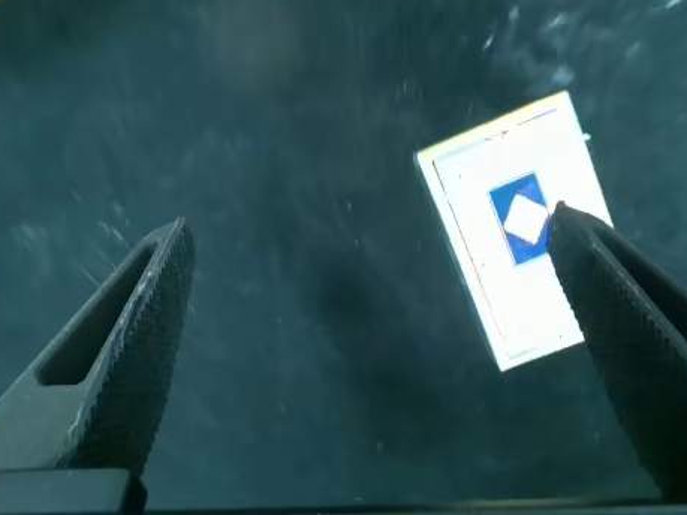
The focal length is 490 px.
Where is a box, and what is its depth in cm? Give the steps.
Pixel: (491, 291)
Endpoints: (491, 122), (579, 342)
Size in the image = √((579 − 491)² + (342 − 122)²) = 237 px
Actual size ≈ 9.6 cm
Depth = focal length × actual size ÷ size in the image = 490 × 9.6 ÷ 237 = 19.8 cm
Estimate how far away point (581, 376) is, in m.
0.215
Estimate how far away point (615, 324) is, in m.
0.095
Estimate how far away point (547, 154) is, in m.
0.187
